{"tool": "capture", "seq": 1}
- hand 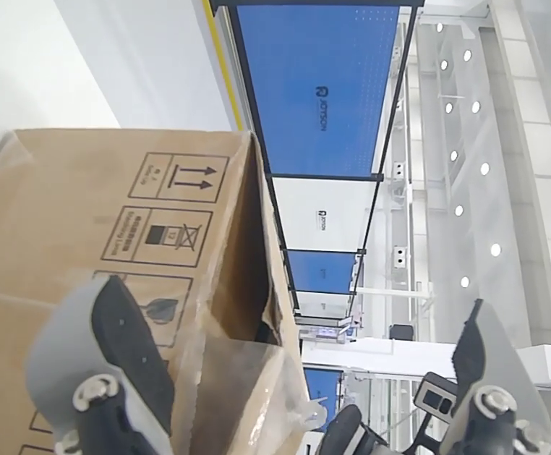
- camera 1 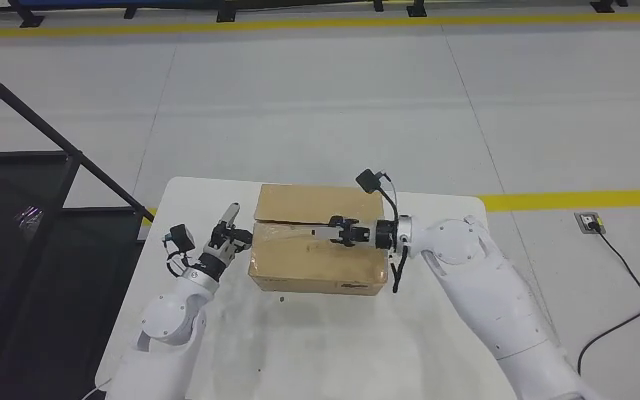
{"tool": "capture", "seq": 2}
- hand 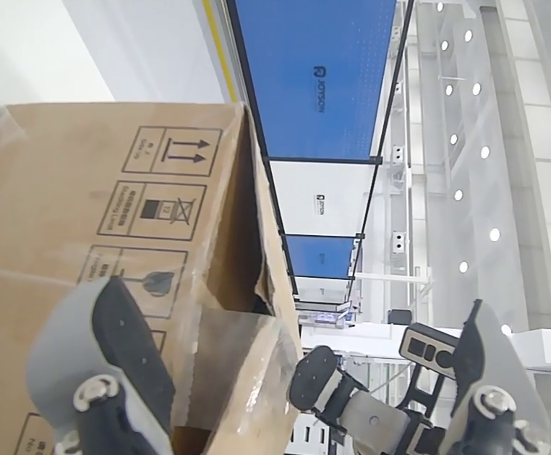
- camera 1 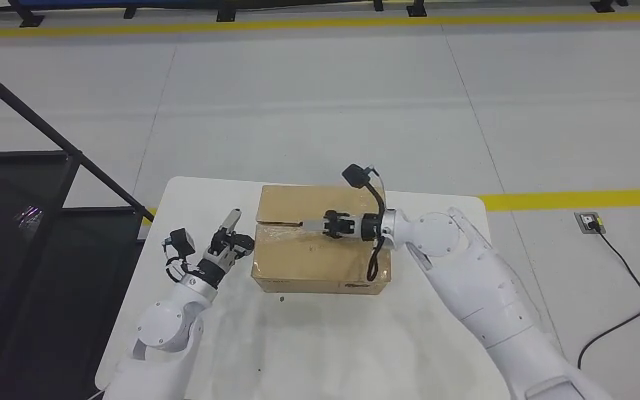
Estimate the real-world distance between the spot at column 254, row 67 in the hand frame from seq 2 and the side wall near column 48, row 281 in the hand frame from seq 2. 2.67 metres
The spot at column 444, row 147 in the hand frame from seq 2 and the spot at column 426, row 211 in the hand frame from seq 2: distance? 1.52 metres
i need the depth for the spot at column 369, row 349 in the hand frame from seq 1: 6.34 metres
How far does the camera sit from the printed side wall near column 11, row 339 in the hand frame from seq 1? 0.14 metres
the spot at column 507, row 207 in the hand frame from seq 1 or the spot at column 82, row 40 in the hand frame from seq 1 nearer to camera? the spot at column 82, row 40 in the hand frame from seq 1
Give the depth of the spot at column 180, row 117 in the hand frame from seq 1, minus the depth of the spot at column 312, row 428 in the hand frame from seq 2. -0.99 metres
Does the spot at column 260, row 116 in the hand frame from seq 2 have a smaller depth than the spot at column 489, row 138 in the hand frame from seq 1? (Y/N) Y
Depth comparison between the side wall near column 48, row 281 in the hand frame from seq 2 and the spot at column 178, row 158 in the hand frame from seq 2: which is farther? the spot at column 178, row 158 in the hand frame from seq 2
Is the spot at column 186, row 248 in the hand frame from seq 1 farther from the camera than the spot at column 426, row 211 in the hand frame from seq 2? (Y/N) N
